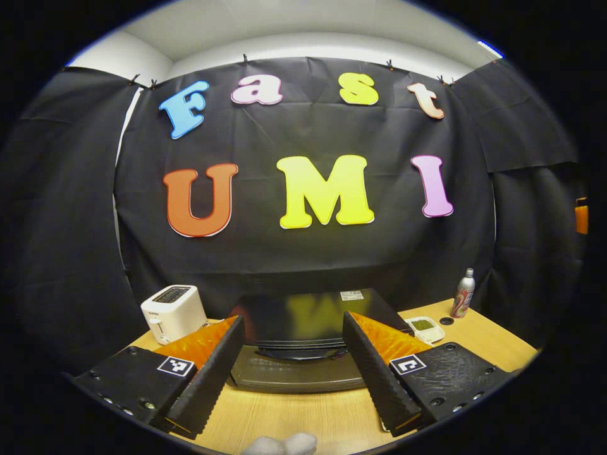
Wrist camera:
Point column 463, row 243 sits 66.5 cm from the camera.
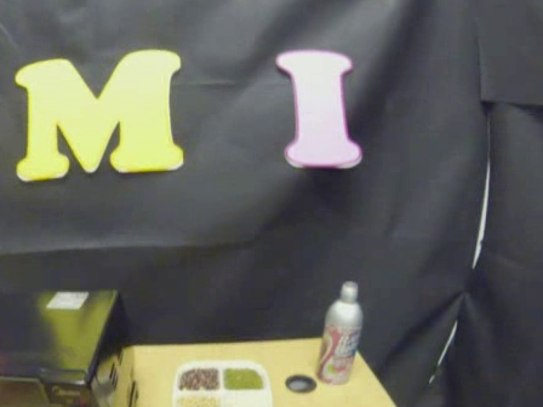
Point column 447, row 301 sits 87.3 cm from the camera.
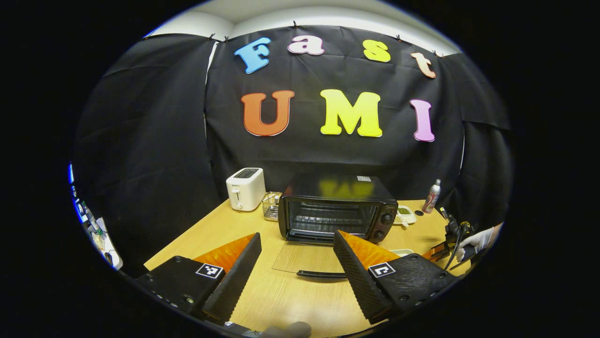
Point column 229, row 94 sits 69.0 cm from the camera.
